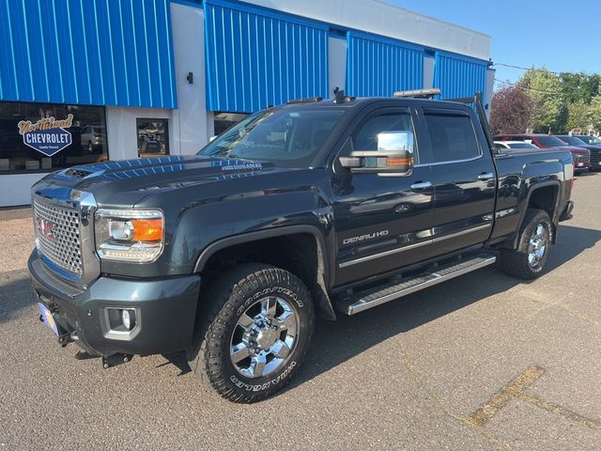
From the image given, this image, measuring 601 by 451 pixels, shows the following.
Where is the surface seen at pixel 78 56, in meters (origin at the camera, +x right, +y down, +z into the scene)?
(-4.91, -3.73, 10.22)

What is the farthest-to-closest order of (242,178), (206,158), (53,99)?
(53,99), (206,158), (242,178)

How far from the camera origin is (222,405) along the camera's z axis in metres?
2.96

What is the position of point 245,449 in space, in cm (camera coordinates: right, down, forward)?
(-30, 124, 256)

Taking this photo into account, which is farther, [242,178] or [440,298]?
[440,298]

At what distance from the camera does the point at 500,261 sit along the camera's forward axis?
5676 millimetres

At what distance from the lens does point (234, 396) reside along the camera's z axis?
289 cm

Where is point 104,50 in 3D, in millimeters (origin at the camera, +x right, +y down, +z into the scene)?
(-4474, -4002, 10562)

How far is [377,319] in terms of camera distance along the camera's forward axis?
4348 millimetres

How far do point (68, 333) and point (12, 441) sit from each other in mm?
628

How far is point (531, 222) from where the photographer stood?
5383mm

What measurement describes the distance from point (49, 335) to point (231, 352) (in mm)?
1998

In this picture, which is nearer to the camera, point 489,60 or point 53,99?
point 53,99

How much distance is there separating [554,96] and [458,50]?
5346cm

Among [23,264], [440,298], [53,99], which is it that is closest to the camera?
[440,298]

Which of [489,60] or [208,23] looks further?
[489,60]

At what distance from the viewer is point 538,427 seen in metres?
2.76

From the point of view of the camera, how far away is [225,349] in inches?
111

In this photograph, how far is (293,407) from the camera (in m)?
2.97

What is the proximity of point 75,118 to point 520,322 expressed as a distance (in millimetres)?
10376

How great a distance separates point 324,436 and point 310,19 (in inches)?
572

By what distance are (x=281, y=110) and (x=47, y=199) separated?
2.12m

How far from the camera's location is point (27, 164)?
412 inches
